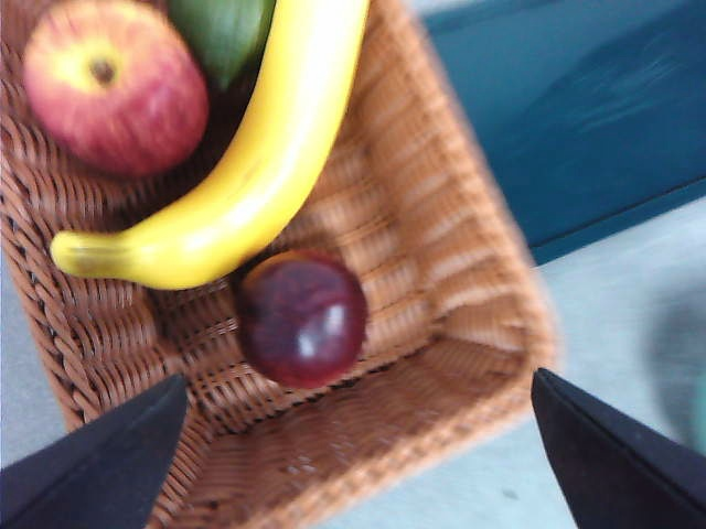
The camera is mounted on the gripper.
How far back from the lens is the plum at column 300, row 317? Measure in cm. That's 19.7 centimeters.
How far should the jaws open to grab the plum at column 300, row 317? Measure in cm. My estimate is 5.4 centimeters.
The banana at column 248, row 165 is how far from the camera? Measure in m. It's 0.220 meters away.
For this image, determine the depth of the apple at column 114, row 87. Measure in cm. Roughly 19.3 centimeters from the viewpoint.
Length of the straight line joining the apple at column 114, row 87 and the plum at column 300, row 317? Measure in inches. 4.5 inches or so.
